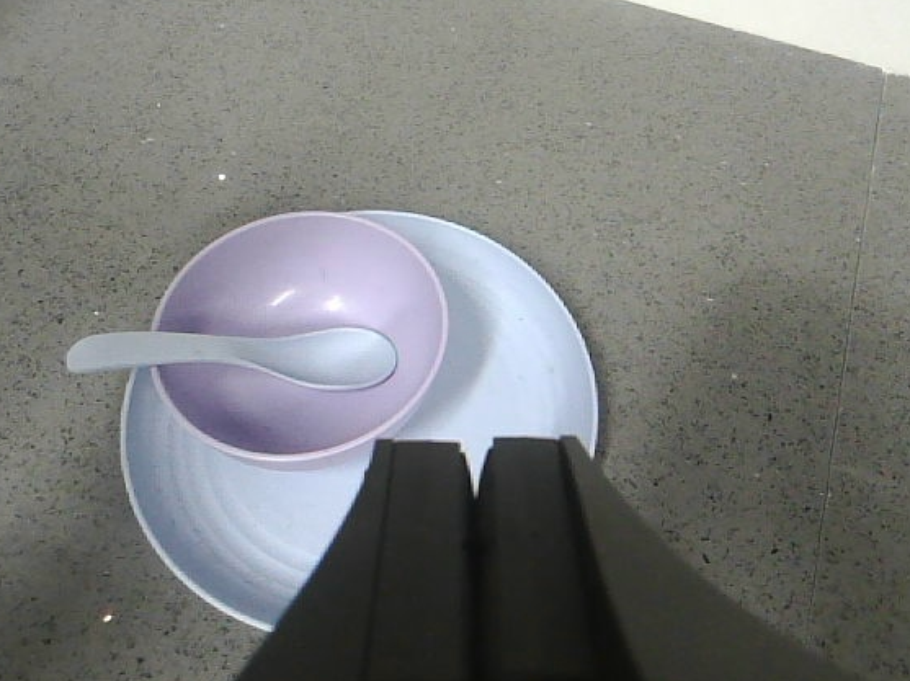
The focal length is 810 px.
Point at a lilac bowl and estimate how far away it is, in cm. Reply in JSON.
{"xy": [285, 275], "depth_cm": 41.0}
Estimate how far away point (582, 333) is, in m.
0.44
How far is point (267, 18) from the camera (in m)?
0.58
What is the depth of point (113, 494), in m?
0.37
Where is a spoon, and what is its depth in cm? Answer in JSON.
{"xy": [335, 358], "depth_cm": 40.2}
